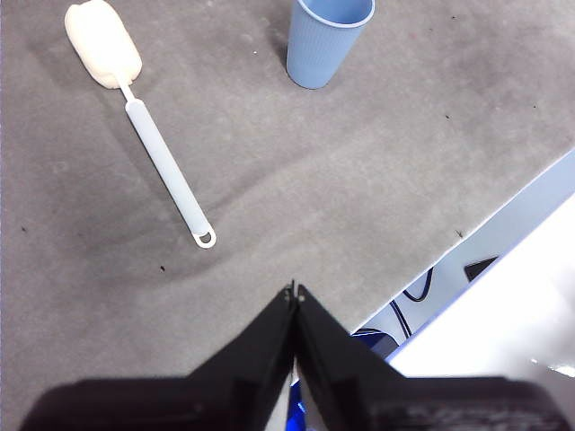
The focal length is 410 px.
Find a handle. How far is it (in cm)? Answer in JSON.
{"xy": [150, 136], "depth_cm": 39.9}
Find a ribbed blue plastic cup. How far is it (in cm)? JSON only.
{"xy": [326, 27], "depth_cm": 39.1}
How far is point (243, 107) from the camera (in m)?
0.463
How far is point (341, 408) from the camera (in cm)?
6.7
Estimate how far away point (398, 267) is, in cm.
42.6
